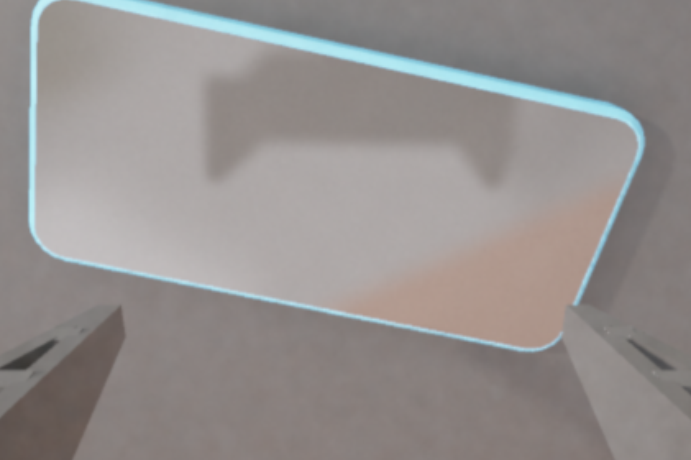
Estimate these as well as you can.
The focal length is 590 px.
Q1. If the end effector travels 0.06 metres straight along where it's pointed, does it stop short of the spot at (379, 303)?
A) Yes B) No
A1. B

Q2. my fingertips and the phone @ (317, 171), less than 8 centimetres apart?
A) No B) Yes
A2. B

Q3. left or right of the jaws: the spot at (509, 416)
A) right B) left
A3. A

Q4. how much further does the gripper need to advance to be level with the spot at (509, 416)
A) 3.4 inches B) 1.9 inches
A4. B

